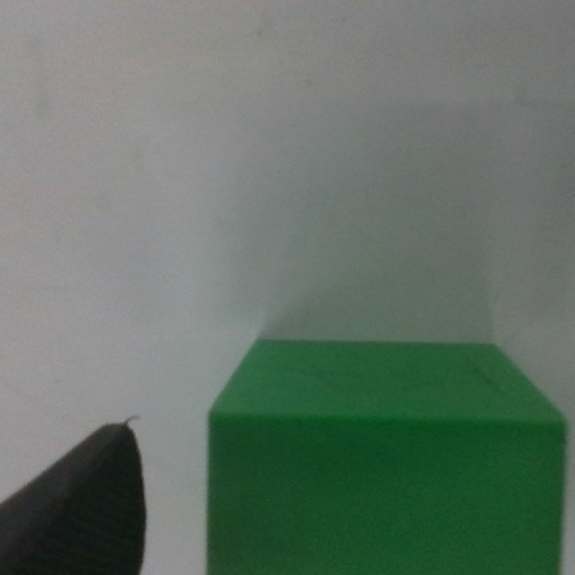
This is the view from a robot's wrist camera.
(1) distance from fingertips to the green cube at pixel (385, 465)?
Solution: Something like 1.2cm.
